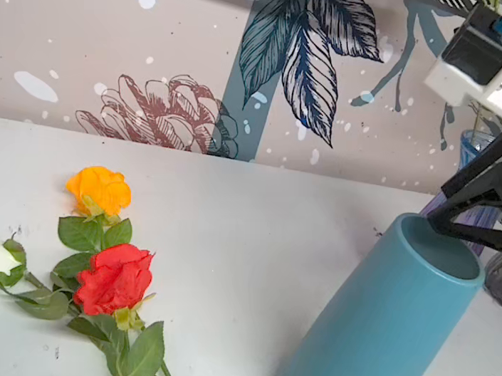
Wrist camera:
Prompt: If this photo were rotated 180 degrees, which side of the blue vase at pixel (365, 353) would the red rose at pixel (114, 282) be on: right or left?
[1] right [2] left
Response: [1]

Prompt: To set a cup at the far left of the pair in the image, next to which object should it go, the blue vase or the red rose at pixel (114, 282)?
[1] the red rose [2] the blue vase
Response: [1]

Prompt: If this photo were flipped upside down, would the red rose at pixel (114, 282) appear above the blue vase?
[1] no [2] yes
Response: [1]

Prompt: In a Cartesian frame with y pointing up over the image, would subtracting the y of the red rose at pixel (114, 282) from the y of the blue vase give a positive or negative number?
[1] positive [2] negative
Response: [2]

